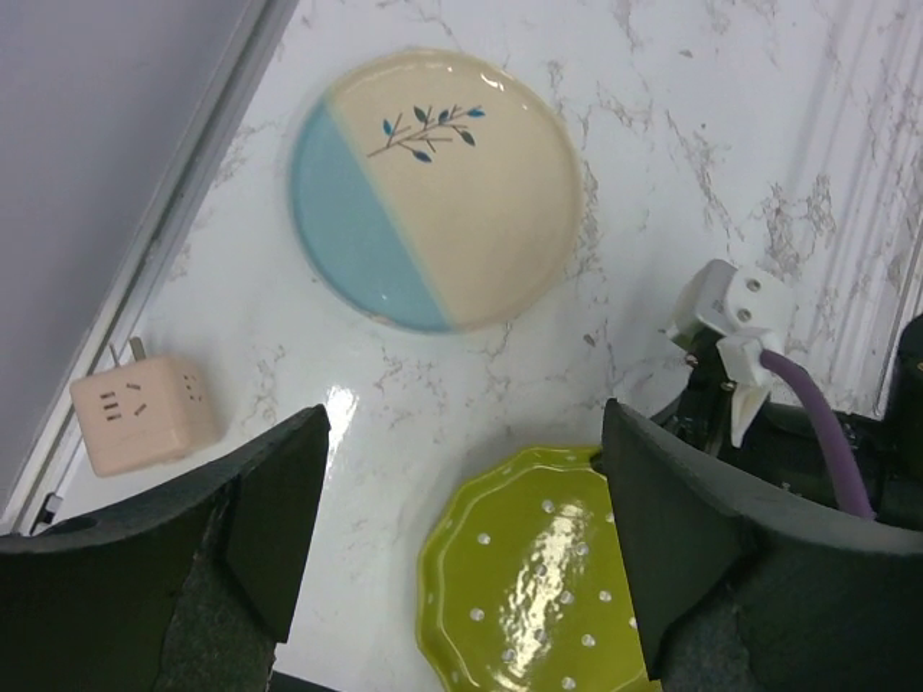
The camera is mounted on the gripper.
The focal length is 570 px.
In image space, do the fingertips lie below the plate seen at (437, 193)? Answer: Yes.
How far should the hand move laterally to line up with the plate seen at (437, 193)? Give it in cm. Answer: For the plate seen at (437, 193): 2.1 centimetres left.
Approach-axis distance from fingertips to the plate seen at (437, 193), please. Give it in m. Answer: Still 0.262 metres.
